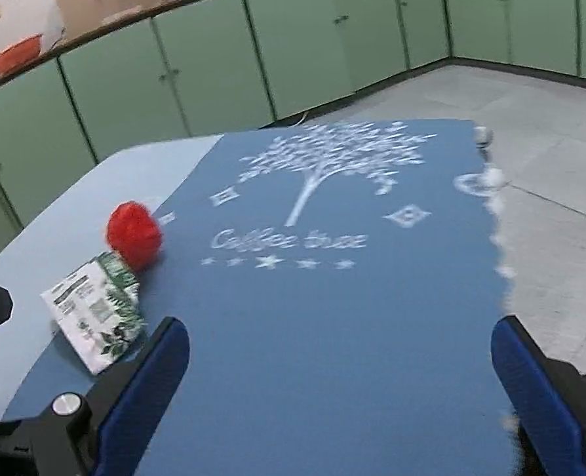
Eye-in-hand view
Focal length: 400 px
Operator: the depth at the surface at (166, 153)?
a: 55 cm
b: 97 cm
Robot: a
Operator: which is deeper the surface at (69, 201) or the surface at (429, 225)
a: the surface at (69, 201)
b: the surface at (429, 225)
Robot: a
Operator: what depth is the wrapper at (97, 311) at
a: 41 cm
b: 25 cm
c: 108 cm
d: 67 cm
Robot: b
Operator: Find the distance between the surface at (20, 239) and the camera.
a: 47 cm
b: 10 cm
c: 22 cm
d: 101 cm
Robot: a
